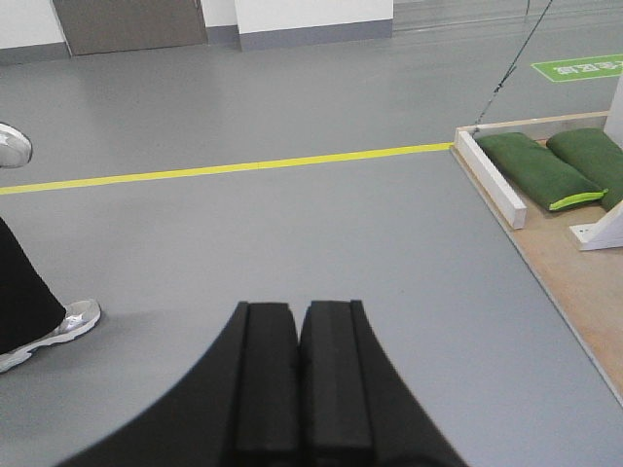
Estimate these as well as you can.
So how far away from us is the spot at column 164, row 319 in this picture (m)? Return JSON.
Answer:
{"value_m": 1.34}
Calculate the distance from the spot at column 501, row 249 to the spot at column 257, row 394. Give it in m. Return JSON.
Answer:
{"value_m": 1.45}
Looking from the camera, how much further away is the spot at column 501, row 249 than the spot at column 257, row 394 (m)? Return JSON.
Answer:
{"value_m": 1.32}
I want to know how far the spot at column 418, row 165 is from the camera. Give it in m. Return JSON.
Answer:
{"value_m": 1.84}
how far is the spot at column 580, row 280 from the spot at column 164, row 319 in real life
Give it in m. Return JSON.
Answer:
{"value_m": 1.12}
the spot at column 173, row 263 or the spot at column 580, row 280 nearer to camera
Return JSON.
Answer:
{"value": "spot at column 580, row 280"}
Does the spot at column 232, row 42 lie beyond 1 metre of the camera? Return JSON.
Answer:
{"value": true}
